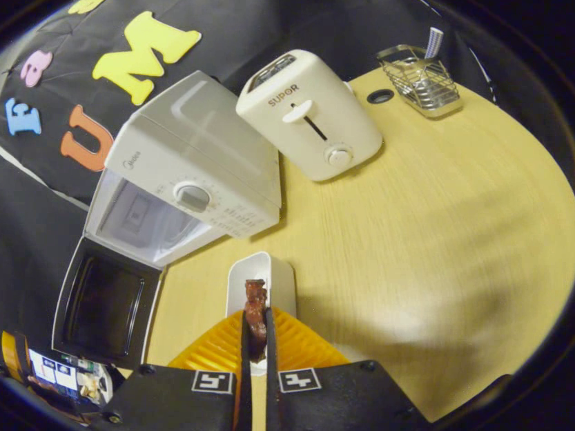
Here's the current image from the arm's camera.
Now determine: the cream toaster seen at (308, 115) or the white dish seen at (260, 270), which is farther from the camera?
The white dish.
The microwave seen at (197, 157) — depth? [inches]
8.5 in.
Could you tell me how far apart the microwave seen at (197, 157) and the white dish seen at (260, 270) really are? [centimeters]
16.6 cm.
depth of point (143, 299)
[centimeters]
42.0 cm.
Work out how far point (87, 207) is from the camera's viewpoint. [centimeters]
71.4 cm.
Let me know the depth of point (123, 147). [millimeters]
175 mm.
